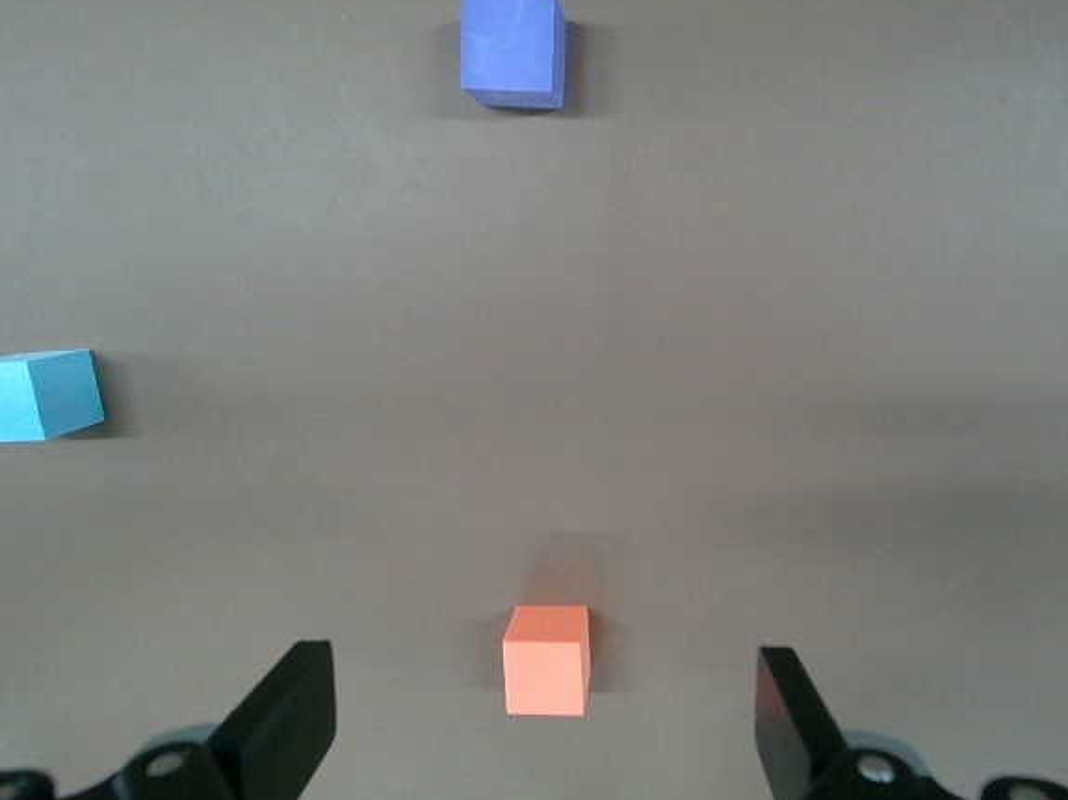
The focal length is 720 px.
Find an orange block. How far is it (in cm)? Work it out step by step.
Position in the image: (548, 661)
Opposite edges: (547, 606), (547, 715)
Size in the image = 715 - 606 = 109 px
Actual size ≈ 8.4 cm
Depth = focal length × actual size / size in the image = 720 × 8.4 / 109 = 55.5 cm
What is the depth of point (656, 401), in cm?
55.6
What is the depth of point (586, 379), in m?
0.56
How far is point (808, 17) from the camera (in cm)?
49.1
